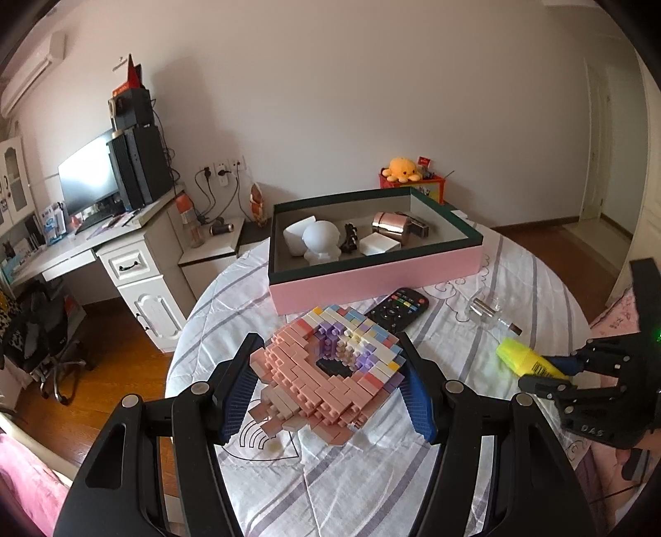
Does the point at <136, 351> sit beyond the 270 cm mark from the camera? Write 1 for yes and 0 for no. 0
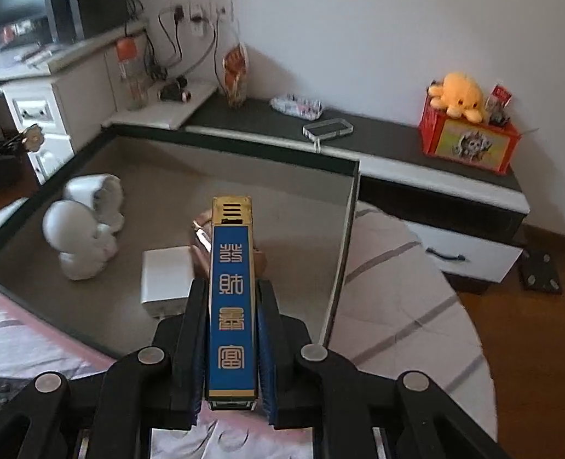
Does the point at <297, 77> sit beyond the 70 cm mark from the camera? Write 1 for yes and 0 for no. 1
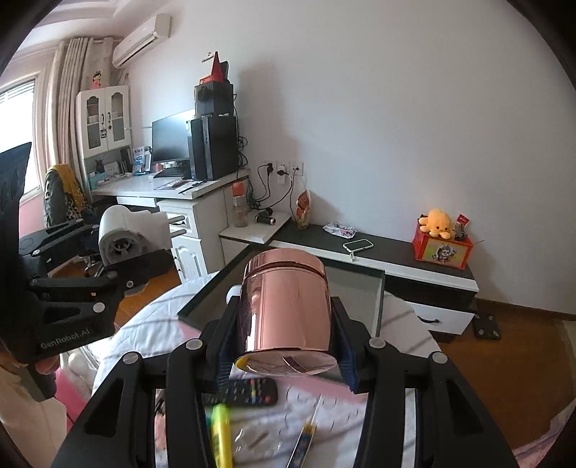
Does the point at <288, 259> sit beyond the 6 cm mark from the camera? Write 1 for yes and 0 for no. 1
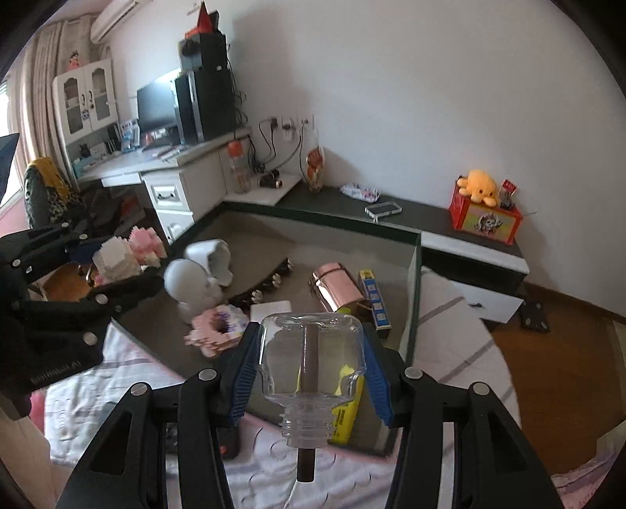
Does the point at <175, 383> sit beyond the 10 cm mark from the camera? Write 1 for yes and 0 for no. 1
